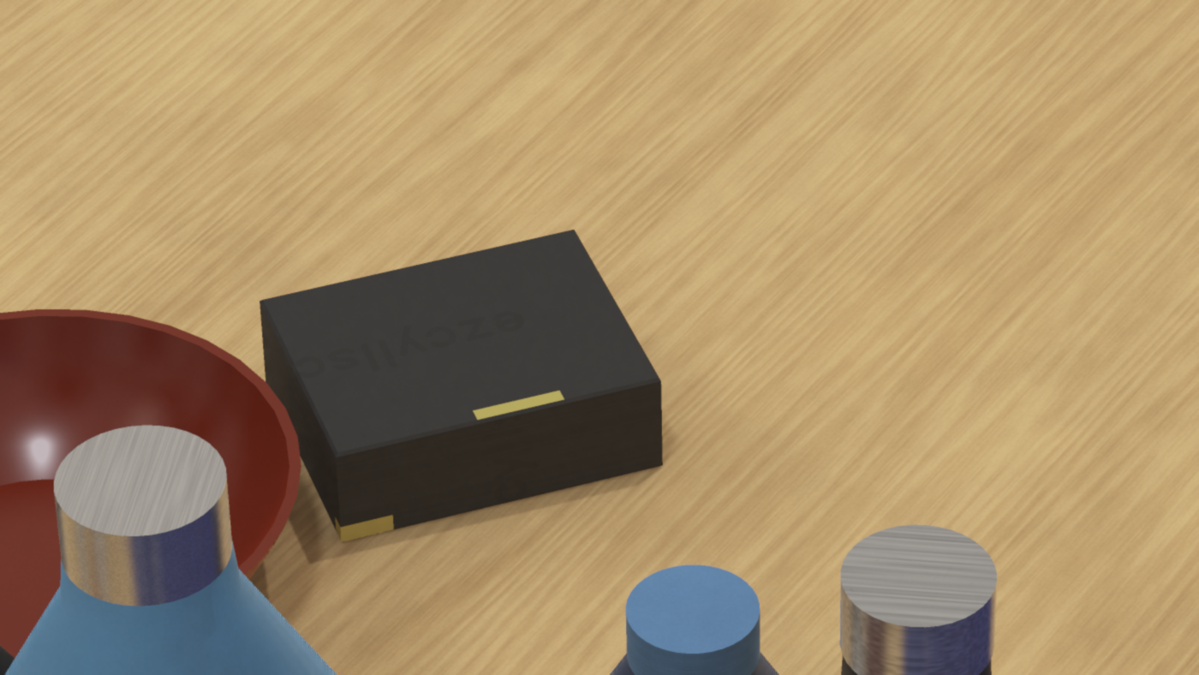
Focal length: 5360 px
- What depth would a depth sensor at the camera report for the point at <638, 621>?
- About 1.19 m
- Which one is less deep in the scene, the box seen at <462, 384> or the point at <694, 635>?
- The point at <694, 635>
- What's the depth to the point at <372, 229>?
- About 1.50 m
